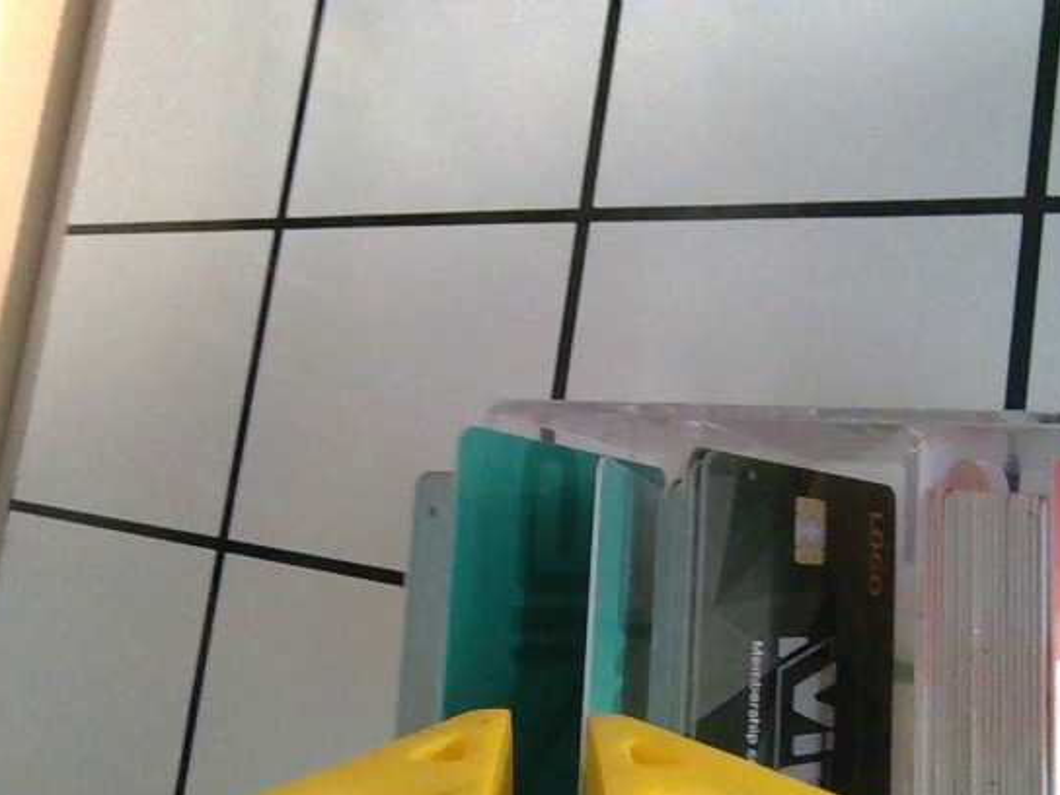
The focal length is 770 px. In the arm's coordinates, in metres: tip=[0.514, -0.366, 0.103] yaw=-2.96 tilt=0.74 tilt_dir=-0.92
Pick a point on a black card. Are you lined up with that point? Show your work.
Black card: at (794, 587)
Going straight down, the gripper lands at: (693, 690)
Error right in the picture ≈ 0.027 m
Error up in the picture ≈ 0.020 m
Picture right, in the arm's axes = (cos(yaw), sin(yaw)) = (cos(-2.96), sin(-2.96)) = (-0.984, -0.181)
Picture up, in the arm's axes = (-sin(yaw), cos(yaw)) = (0.181, -0.984)
Move = error right · picture right + error up · picture up = 0.027 · (-0.984, -0.181) + 0.020 · (0.181, -0.984) = (-0.023, -0.025) m
Goal = tip + move = (0.514, -0.366) + (-0.023, -0.025) = (0.491, -0.391) m
Distance to move = √((-0.023)² + (-0.025)²) = 0.034 m
Lined up (within 0.02 m)? 0.034 ≥ 0.02, so no
